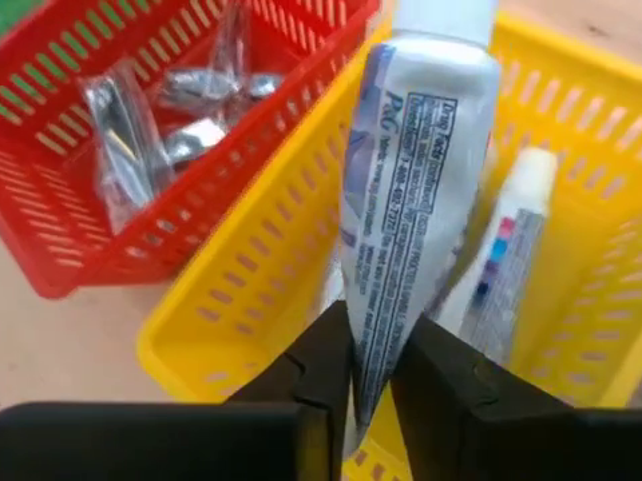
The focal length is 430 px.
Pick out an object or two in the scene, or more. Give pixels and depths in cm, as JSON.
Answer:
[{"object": "yellow basket", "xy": [606, 159], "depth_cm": 14.9}, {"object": "white-blue tube", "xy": [416, 174], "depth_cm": 7.5}, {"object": "red basket", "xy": [44, 254], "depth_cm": 15.0}]

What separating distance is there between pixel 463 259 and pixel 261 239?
0.241 ft

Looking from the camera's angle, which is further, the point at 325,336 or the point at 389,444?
the point at 389,444

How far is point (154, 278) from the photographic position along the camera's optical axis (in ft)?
0.58

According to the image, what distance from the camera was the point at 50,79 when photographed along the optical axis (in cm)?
19.4

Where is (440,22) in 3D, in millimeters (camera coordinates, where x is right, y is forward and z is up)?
(20, 71, 36)

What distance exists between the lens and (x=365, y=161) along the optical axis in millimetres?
77

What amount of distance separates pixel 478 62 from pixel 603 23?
0.568ft

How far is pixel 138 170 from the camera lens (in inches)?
7.80

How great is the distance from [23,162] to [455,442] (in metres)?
0.21

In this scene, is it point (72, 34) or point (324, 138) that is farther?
point (72, 34)

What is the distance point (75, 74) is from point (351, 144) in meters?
0.18

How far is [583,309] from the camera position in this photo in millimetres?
141

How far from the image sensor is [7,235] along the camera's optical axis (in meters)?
0.15

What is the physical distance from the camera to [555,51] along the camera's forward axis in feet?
0.44

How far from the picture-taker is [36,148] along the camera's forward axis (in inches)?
8.12

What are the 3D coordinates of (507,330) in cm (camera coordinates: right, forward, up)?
(6.3, 14.3, -3.0)
